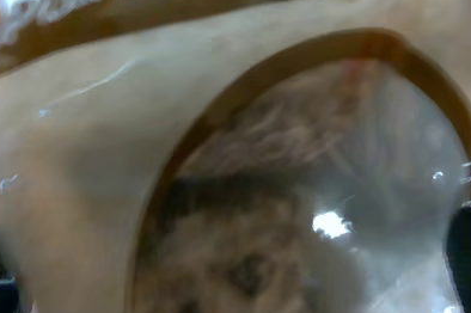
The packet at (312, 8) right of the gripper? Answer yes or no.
Yes.
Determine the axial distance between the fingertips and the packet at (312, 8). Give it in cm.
1.3 centimetres or so.
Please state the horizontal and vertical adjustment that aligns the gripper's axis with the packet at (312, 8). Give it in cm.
The gripper should go 1.4 centimetres right and 5.5 centimetres up.
